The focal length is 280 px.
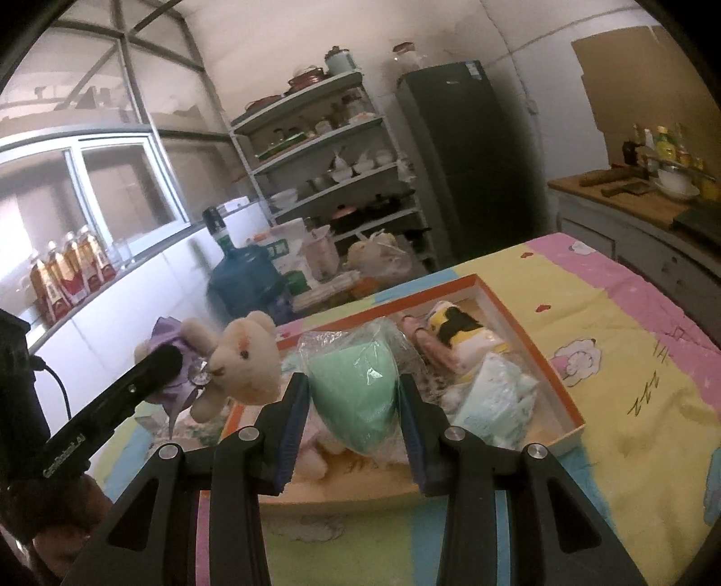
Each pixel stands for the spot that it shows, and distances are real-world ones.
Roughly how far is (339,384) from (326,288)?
2.975 ft

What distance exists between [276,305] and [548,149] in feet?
5.89

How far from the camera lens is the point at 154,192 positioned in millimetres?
903

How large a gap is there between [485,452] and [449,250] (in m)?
2.27

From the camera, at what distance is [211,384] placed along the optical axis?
14.7 centimetres

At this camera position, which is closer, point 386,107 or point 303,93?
point 303,93

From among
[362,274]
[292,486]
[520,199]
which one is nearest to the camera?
[292,486]

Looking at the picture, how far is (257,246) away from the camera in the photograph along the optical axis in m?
0.99

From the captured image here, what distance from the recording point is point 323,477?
19.4 cm

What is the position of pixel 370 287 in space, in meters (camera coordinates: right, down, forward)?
(0.055, -0.074, 0.970)

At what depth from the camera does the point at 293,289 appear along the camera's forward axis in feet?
4.12

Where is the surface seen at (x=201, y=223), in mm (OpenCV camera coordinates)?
(-692, -383, 1078)

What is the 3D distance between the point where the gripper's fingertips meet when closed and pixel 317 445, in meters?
0.11

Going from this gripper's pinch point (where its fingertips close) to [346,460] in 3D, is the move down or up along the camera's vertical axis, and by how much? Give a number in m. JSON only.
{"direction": "down", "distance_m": 0.086}

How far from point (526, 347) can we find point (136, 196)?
50.22 inches

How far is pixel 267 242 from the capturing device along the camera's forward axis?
4.080ft

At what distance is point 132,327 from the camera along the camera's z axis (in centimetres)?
57.6

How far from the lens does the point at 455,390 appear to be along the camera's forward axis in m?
0.19

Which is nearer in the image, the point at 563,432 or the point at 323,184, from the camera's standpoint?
the point at 563,432

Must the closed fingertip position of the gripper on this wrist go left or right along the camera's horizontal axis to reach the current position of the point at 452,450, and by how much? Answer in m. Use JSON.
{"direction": "right", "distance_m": 0.027}

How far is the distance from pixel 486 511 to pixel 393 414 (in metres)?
0.06

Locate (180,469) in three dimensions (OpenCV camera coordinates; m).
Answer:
(-0.049, 0.045, 0.056)

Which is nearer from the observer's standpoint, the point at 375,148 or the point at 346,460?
the point at 346,460

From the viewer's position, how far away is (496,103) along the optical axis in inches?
46.98

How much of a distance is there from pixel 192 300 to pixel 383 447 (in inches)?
38.08

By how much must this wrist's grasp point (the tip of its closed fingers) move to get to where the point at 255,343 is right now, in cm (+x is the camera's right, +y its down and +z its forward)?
(-6.0, -1.6, 2.8)

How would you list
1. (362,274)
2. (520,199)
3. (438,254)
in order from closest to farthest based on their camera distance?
(362,274) → (520,199) → (438,254)
